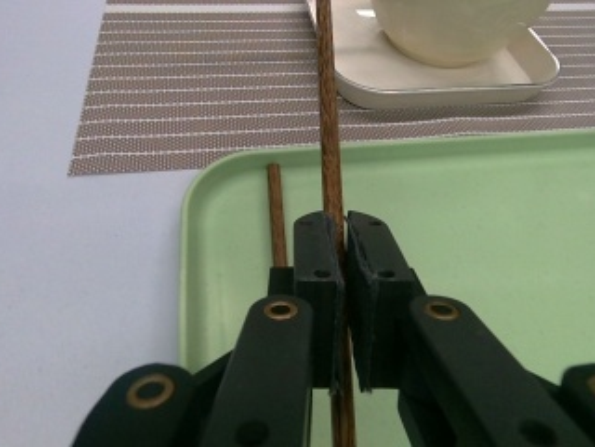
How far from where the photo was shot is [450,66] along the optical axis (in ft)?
0.86

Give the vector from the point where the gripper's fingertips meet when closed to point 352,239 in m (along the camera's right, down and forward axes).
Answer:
(0.003, -0.004, -0.020)

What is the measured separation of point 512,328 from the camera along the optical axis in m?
0.17

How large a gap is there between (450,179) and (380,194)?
0.04 meters

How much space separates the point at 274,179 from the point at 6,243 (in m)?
0.12

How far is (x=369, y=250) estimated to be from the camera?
8.6 centimetres

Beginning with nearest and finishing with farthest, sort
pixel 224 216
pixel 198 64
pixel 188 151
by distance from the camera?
1. pixel 224 216
2. pixel 188 151
3. pixel 198 64

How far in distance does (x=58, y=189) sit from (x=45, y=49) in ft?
0.39

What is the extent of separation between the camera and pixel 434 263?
18.0 cm

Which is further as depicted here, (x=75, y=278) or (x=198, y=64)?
(x=198, y=64)

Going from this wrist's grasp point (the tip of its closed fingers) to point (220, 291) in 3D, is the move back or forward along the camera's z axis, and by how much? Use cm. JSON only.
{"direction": "forward", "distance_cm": 5.1}

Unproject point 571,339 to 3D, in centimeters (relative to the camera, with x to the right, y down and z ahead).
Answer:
(11.2, 4.8, 16.4)

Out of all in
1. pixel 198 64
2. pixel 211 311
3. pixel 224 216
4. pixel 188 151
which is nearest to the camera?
pixel 211 311

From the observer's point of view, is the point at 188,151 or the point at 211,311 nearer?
the point at 211,311

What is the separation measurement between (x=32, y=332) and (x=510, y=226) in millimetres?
212

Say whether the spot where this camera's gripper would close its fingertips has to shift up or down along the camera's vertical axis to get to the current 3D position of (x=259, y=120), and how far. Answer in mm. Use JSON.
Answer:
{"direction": "up", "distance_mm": 66}

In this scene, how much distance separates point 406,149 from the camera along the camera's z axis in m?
0.21

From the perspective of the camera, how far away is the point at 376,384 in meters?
0.08

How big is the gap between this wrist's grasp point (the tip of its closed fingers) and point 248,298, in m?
0.06

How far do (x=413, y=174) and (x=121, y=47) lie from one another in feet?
0.66

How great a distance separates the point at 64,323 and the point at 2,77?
169 millimetres

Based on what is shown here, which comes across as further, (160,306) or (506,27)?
(506,27)

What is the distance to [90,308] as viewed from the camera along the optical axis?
15.8 centimetres

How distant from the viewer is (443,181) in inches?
8.24

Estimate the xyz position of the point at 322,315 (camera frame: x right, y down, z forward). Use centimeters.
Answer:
(0.5, 1.8, 7.8)

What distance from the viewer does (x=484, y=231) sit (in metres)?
0.19

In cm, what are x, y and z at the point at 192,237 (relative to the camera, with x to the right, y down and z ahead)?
(-4.5, 0.6, 17.1)
